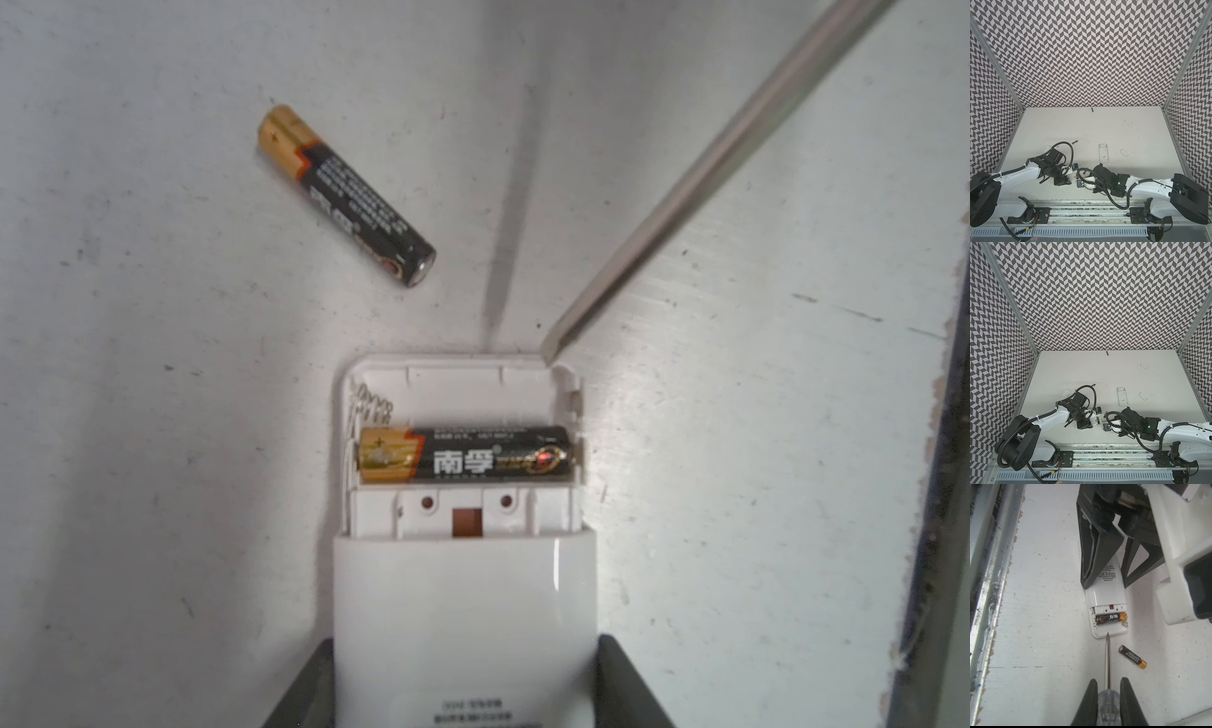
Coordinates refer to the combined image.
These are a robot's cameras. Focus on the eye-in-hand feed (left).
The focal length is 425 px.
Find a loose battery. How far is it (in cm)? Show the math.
Location: (347, 195)
Endpoints: (326, 215), (363, 178)
Apparent span = sqrt((363 - 326)**2 + (215 - 178)**2) = 52 px
True span ~ 1.1 cm
Distance = focal length * true span / apparent span = 425 * 1.1 / 52 = 9.0 cm
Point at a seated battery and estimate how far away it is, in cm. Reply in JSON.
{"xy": [462, 455], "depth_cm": 8.5}
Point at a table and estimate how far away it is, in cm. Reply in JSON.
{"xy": [60, 396], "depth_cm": 9.5}
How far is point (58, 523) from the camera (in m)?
0.095
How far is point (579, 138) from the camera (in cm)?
10.3
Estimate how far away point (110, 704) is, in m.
0.095
